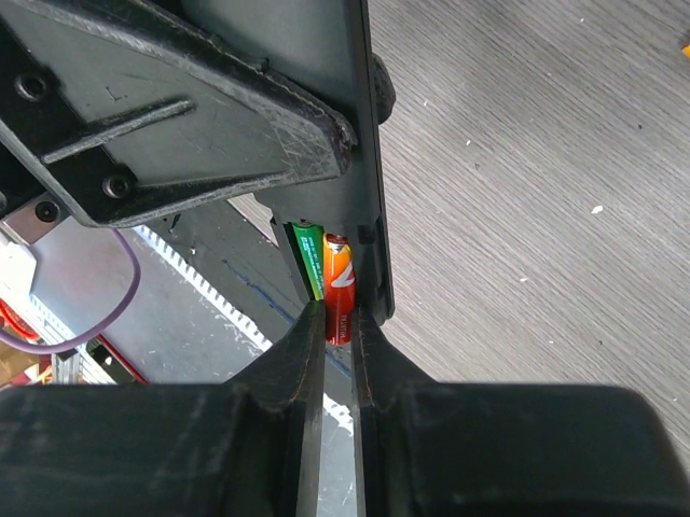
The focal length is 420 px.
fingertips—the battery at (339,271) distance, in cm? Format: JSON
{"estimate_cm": 2.3}

